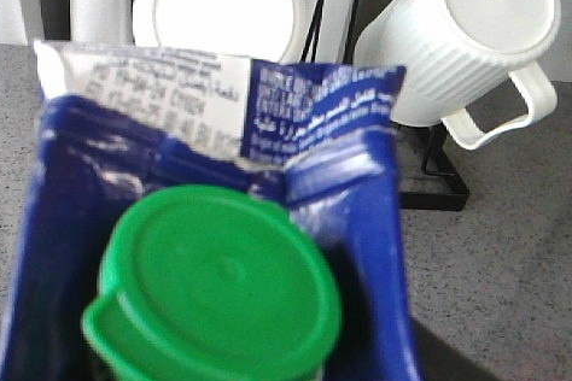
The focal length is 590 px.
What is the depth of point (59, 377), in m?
0.071
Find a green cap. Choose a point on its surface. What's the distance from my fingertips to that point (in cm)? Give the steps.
Where the fingertips would meet: pixel (222, 340), depth: about 11.6 cm
Green cap: pixel (212, 321), depth: about 6.9 cm
Ahead = object depth - fingertip depth = 6.9 - 11.6 = -4.7 cm
Right of the fingertips: about -0.1 cm
Down from the fingertips: about -1.6 cm
Straight-line distance = sqrt(ahead^2 + right^2 + down^2) = sqrt((-4.7)^2 + (-0.1)^2 + (-1.6)^2) = 5.0 cm
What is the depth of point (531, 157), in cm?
47.3
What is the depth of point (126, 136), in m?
0.088
